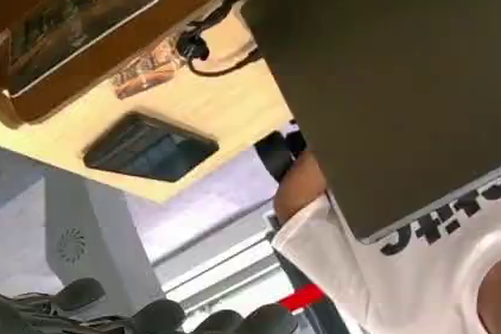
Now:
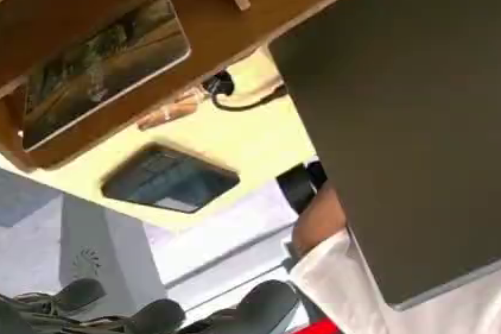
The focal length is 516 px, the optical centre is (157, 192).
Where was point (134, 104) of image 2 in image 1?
[114, 53]
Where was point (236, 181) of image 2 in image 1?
[216, 148]
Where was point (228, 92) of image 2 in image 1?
[203, 56]
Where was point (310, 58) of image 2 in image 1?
[283, 18]
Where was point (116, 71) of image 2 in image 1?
[95, 19]
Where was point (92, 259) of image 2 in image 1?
[77, 238]
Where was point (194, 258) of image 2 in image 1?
[179, 233]
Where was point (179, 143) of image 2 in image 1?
[158, 111]
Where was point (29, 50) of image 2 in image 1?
[10, 7]
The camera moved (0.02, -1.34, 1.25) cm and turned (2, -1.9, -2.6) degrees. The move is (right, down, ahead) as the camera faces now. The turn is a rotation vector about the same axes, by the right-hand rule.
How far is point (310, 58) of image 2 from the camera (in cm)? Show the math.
In image 1: (283, 18)
Lens distortion: small
Corrected for the turn = (283, 18) rotated by (-2, 1.9, 2.6) degrees = (307, 43)
Disparity in y = 43 − 58 = -15 px
Pixels from centre = 43 − 192 = -149 px
Depth = (focal length × move down − pixels from centre × move ahead) ÷ disparity = (516 × (-1.34) − (-149) × 1.25) ÷ (-15) = (-691.44 − (-186.25)) ÷ (-15) = -505.19 ÷ (-15) = 33.7 cm
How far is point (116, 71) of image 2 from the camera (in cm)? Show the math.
In image 1: (95, 19)
Lens distortion: small
Corrected for the turn = (95, 19) rotated by (-2, 1.9, 2.6) degrees = (120, 37)
Disparity in y = 37 − 71 = -34 px
Pixels from centre = 37 − 192 = -155 px
Depth = (focal length × move down − pixels from centre × move ahead) ÷ disparity = (516 × (-1.34) − (-155) × 1.25) ÷ (-34) = (-691.44 − (-193.75)) ÷ (-34) = -497.69 ÷ (-34) = 14.6 cm
